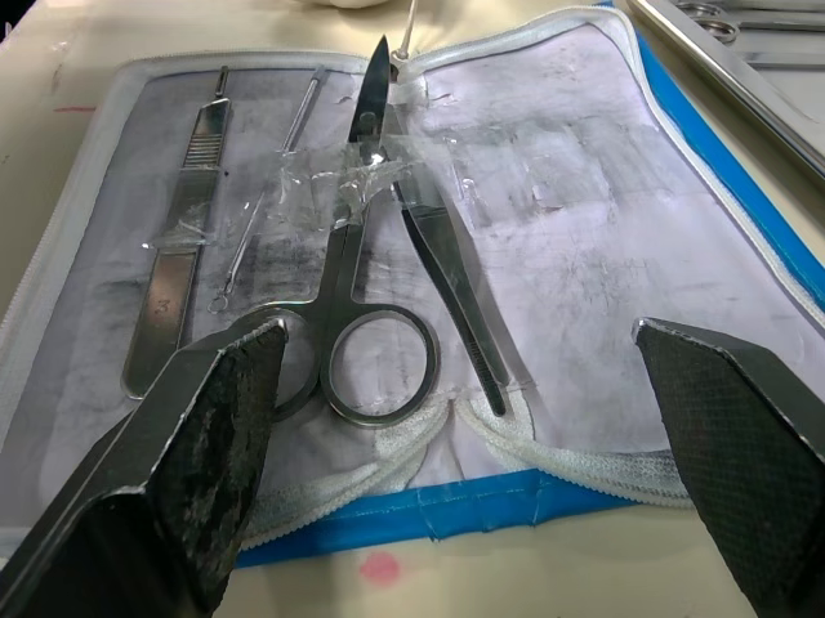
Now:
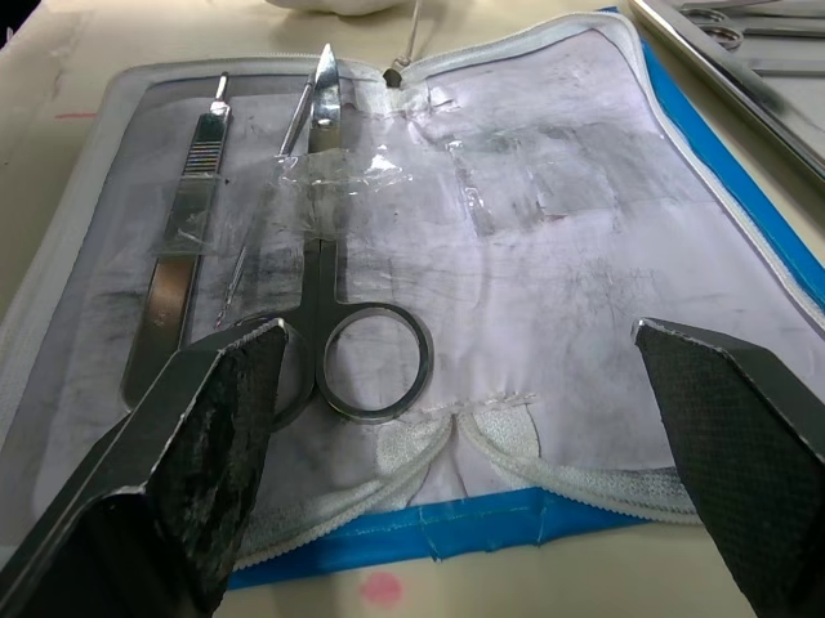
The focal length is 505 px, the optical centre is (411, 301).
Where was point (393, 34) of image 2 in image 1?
[390, 27]
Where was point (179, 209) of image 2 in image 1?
[180, 200]
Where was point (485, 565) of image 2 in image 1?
[481, 546]
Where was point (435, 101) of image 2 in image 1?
[432, 94]
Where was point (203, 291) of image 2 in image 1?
[203, 281]
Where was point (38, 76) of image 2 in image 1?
[37, 70]
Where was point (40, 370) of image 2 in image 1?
[44, 357]
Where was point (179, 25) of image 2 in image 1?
[178, 19]
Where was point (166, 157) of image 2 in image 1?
[167, 150]
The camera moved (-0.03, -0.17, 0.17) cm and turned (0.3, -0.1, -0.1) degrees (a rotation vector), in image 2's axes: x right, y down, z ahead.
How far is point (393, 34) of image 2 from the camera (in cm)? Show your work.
Match in image 1: (390, 27)
Lens distortion: small
Corrected for the turn = (390, 27) rotated by (-0.3, 0.1, 0.1) degrees = (391, 30)
Parallax in y = 30 - 34 = -4 px, too small to triangulate
Estimated depth ≈ 19.9 cm
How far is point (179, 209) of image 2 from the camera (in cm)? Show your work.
Match in image 1: (180, 200)
Lens distortion: small
Corrected for the turn = (180, 200) rotated by (-0.3, 0.1, 0.1) degrees = (181, 202)
Parallax in y = 202 - 209 = -7 px, too small to triangulate
Estimated depth ≈ 12.0 cm
